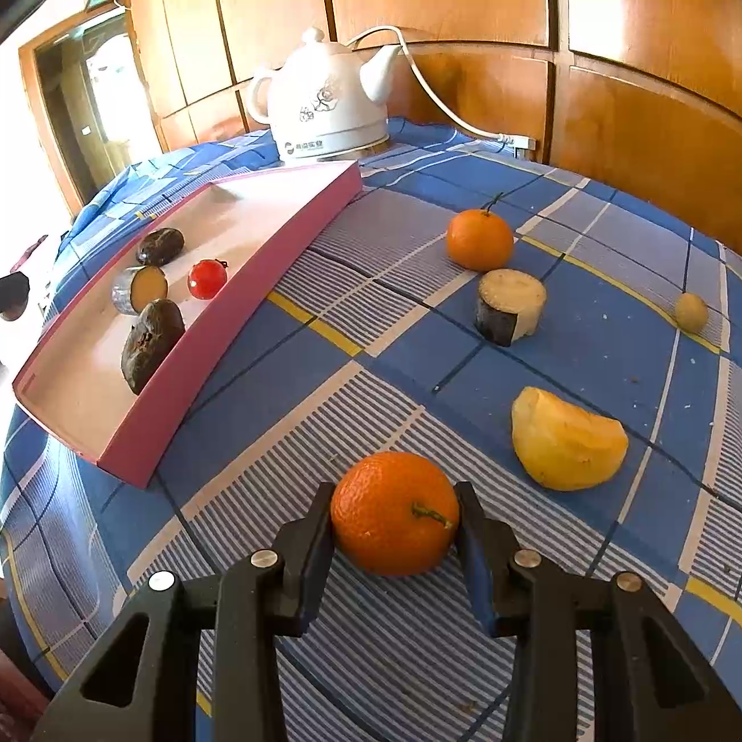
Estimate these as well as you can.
From where the camera stands, is the cut dark-skinned chunk at (509, 307) or the yellow fruit wedge at (567, 441) closer?
(A) the cut dark-skinned chunk
(B) the yellow fruit wedge
Answer:
(B) the yellow fruit wedge
How wide does the orange at (394, 512) measure?
(A) 1.7 centimeters
(B) 2.5 centimeters
(C) 3.7 centimeters
Answer:
(C) 3.7 centimeters
Measure the small yellowish ball at (691, 311) to the cut dark-skinned chunk at (509, 307), straight line.
(A) 98.4 centimeters
(B) 13.6 centimeters
(C) 26.3 centimeters
(D) 50.8 centimeters
Answer:
(B) 13.6 centimeters
Which one's further back, the small yellowish ball at (691, 311) or the orange at (394, 512)?
(A) the orange
(B) the small yellowish ball
Answer:
(B) the small yellowish ball
